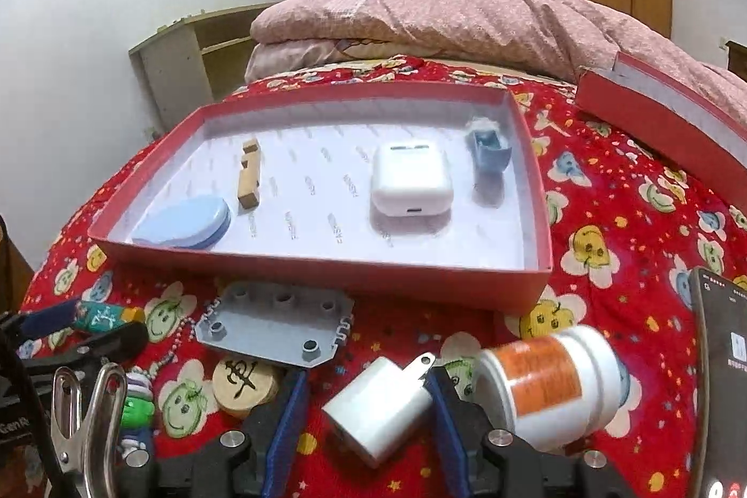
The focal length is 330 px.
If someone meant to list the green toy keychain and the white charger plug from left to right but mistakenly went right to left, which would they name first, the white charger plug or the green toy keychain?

The white charger plug.

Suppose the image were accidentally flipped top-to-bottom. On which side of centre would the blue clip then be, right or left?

Right.

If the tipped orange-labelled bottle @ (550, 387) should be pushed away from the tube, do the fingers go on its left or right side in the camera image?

Left.

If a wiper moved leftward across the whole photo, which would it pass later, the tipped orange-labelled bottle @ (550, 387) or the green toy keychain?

The green toy keychain.

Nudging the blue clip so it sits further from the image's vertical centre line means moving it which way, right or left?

Right.

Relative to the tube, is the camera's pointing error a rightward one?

Yes.

